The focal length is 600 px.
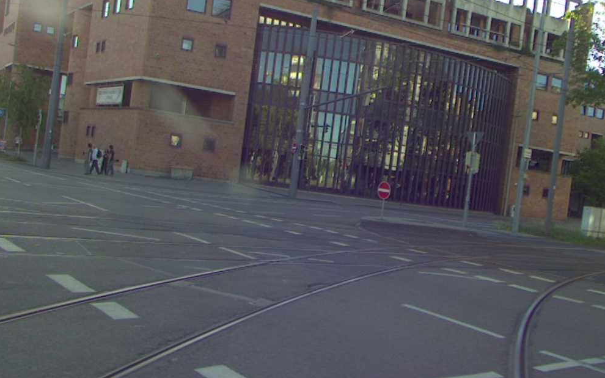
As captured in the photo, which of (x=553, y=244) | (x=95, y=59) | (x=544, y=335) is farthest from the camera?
(x=95, y=59)

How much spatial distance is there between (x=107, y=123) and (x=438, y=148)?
83.9 ft

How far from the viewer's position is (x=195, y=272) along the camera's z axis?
8272 mm

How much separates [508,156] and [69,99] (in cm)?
3957

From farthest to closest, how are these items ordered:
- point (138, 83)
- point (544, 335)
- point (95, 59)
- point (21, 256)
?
point (95, 59)
point (138, 83)
point (21, 256)
point (544, 335)

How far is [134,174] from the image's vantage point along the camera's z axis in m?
42.1

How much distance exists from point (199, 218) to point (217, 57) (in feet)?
110

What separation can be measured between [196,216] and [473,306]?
9.70m

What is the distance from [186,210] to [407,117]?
1207 inches

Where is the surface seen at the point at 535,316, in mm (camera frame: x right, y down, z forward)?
(3341, 1758, 8609)

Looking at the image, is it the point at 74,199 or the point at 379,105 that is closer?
the point at 74,199

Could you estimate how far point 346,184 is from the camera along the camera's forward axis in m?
45.2

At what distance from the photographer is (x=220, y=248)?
434 inches

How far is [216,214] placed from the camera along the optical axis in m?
18.2

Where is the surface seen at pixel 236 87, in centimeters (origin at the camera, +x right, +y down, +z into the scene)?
(-485, -713, 4421)

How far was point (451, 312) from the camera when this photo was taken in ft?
25.3

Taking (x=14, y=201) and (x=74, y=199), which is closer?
(x=14, y=201)

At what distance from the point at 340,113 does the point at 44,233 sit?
36229 mm

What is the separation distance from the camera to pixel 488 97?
50.6 metres

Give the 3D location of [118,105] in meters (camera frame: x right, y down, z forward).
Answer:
(-13.63, -5.99, 45.11)

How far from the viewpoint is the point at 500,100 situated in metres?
51.9

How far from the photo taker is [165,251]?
31.8 ft

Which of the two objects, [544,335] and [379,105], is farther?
[379,105]
